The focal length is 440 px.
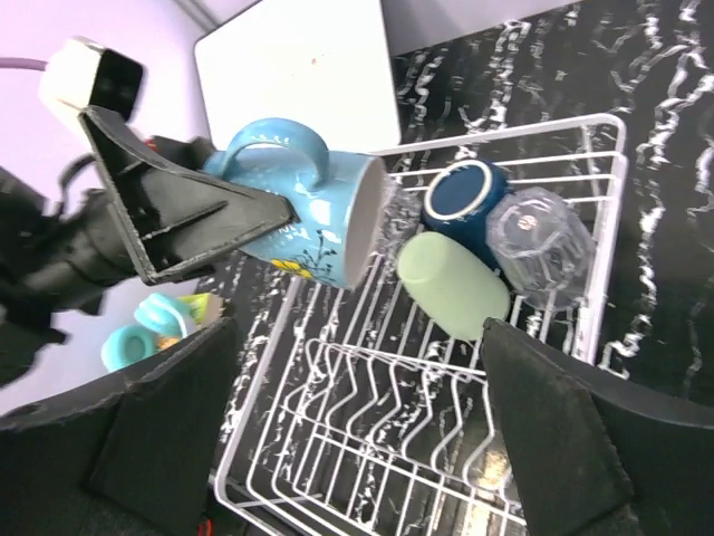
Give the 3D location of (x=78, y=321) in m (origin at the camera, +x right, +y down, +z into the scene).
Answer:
(-0.467, 0.080, 0.714)

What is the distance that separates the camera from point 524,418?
108mm

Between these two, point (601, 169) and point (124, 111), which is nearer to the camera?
point (124, 111)

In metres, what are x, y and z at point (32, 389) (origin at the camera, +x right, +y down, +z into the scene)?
(-0.516, 0.182, 0.678)

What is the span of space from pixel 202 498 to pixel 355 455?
392mm

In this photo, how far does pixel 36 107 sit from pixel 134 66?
0.521 metres

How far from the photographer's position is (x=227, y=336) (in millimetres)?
136

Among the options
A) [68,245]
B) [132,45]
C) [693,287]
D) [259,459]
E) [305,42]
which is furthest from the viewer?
[132,45]

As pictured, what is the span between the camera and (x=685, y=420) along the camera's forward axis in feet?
0.209

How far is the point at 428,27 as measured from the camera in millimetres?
709

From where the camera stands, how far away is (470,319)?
15.89 inches

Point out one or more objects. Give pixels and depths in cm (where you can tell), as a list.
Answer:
- dark navy mug (469,195): 41.0 cm
- clear glass (541,239)

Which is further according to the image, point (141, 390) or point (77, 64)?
point (77, 64)

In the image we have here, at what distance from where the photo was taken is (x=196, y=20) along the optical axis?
2.705 feet

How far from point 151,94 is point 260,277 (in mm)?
394

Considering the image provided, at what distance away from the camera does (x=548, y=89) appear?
1.801ft

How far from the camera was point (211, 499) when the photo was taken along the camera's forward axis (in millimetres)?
564

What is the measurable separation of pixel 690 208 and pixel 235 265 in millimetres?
657
